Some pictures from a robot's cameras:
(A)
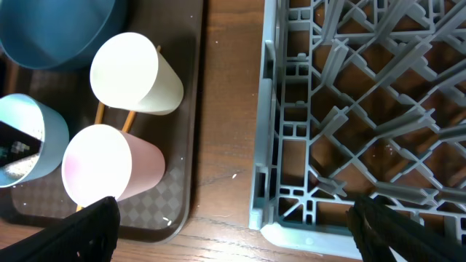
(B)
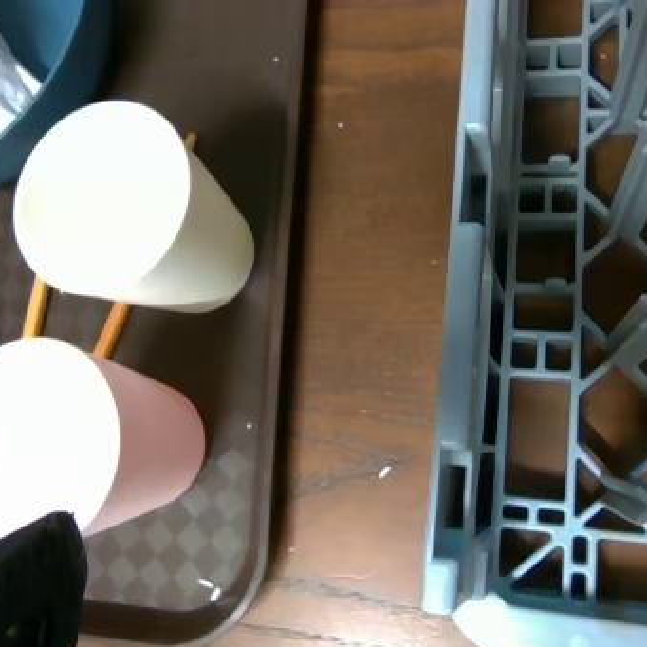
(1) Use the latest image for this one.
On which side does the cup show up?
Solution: left
